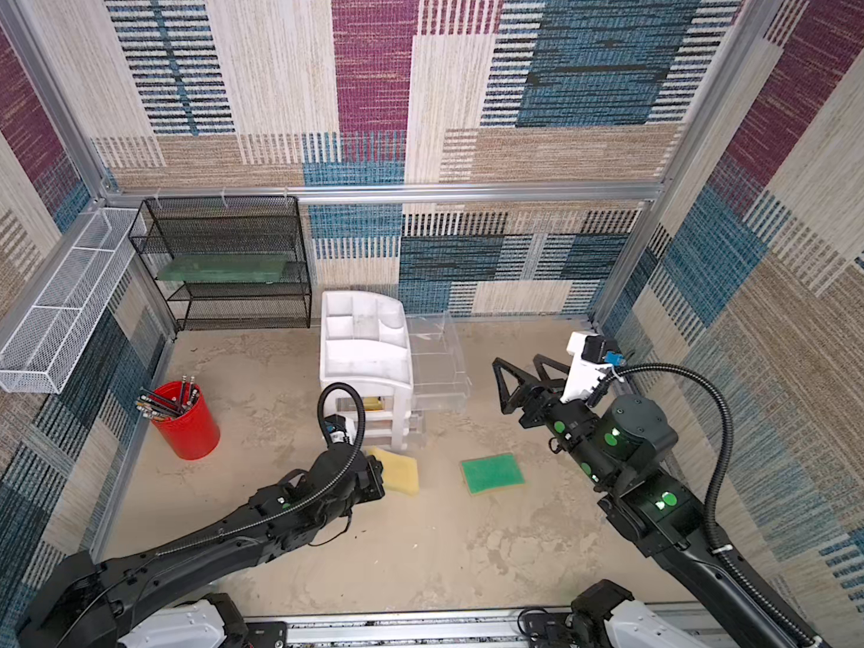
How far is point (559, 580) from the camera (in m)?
0.82
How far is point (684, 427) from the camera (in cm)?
94.7
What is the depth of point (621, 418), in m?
0.48
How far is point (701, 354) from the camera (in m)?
0.90
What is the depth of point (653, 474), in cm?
54.0
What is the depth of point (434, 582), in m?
0.81
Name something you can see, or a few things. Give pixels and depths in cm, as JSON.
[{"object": "green sponge", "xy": [488, 473], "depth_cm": 93.0}, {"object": "clear plastic drawer", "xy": [441, 382], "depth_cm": 94.0}]
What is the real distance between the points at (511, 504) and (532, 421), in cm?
38.1
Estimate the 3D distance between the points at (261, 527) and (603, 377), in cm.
45.3
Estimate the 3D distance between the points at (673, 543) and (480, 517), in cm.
45.2
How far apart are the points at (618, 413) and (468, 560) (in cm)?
48.4
